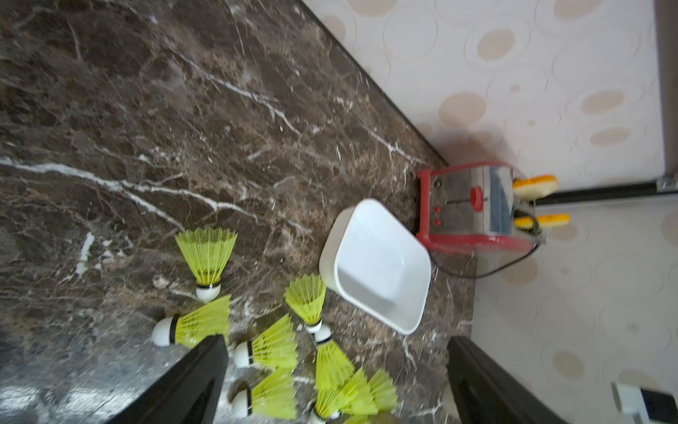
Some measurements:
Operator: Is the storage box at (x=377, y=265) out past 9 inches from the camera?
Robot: yes
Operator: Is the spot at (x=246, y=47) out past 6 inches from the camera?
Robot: yes
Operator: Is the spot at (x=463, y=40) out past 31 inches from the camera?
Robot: no
